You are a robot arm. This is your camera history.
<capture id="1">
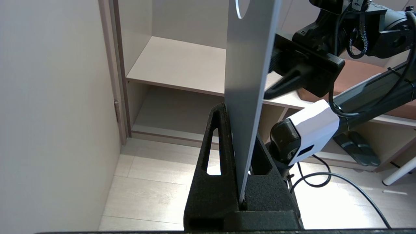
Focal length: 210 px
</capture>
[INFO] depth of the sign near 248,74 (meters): 0.076
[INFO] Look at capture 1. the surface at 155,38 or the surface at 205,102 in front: surface at 155,38
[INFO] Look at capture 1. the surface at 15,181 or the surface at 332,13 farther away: surface at 15,181
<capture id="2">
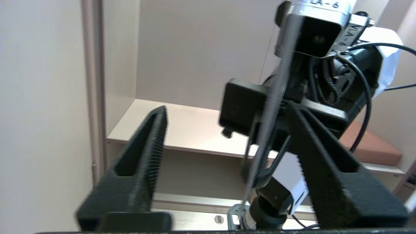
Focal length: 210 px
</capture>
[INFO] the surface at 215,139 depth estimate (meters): 1.068
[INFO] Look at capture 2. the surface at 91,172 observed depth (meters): 0.868
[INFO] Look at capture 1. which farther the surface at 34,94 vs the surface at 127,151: surface at 127,151
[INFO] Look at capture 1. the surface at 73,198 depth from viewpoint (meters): 0.600
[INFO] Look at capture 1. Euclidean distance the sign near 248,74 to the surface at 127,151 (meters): 1.119
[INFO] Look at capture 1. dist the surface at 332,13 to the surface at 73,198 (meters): 0.731
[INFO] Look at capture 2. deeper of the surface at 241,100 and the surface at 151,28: surface at 151,28
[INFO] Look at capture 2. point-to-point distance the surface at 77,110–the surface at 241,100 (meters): 0.640
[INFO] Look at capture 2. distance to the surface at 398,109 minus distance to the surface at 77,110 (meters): 0.523
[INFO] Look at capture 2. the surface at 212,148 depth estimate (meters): 0.992
